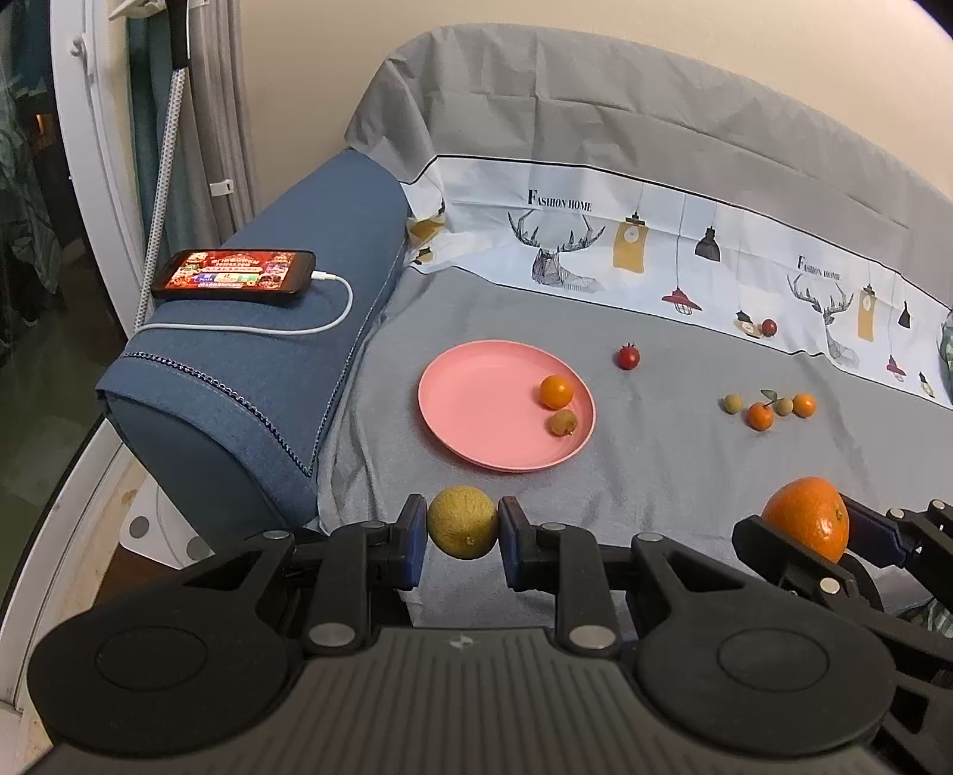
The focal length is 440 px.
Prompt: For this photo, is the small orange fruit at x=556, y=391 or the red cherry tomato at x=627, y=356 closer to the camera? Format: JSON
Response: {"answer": "small orange fruit"}

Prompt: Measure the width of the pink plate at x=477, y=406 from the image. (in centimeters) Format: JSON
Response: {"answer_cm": 20.1}

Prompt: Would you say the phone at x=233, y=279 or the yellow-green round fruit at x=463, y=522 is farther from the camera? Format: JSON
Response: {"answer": "phone"}

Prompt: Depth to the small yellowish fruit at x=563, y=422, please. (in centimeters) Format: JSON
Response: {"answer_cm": 47.6}

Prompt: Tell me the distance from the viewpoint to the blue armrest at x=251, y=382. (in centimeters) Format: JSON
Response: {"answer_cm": 31.7}

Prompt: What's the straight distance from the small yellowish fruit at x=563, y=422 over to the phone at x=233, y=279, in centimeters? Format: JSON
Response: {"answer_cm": 36.9}

